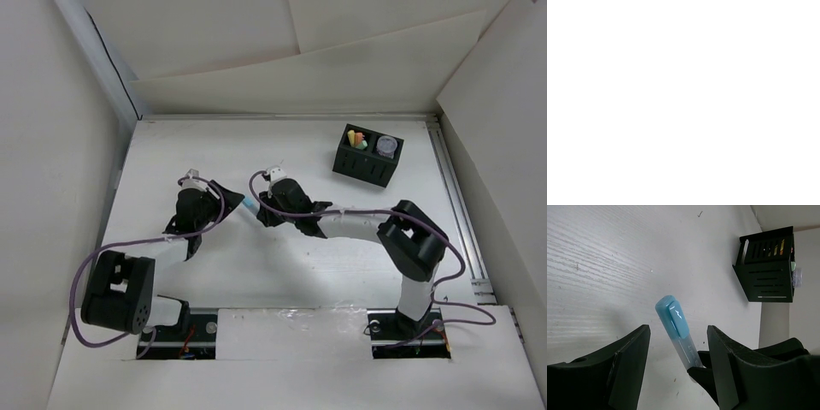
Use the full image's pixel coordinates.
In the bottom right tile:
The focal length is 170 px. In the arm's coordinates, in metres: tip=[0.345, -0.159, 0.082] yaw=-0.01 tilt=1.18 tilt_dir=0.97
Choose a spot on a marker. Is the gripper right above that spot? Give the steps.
Marker: at (677, 329)
Where the gripper would land: (664, 326)
Offset right in the picture ≈ 0.011 m
Offset up in the picture ≈ -0.003 m
Picture right, in the arm's axes = (cos(yaw), sin(yaw)) = (cos(-0.01), sin(-0.01)) = (1.000, -0.010)
Picture up, in the arm's axes = (-sin(yaw), cos(yaw)) = (0.010, 1.000)
Move = offset right * picture right + offset up * picture up = 0.011 * (1.000, -0.010) + (-0.003) * (0.010, 1.000) = (0.011, -0.003) m
Target = tip + move = (0.345, -0.159) + (0.011, -0.003) = (0.356, -0.162) m
Distance to move = sqrt(0.011^2 + (-0.003)^2) = 0.011 m
Lined up (within 0.02 m)? 0.011 < 0.02, so yes
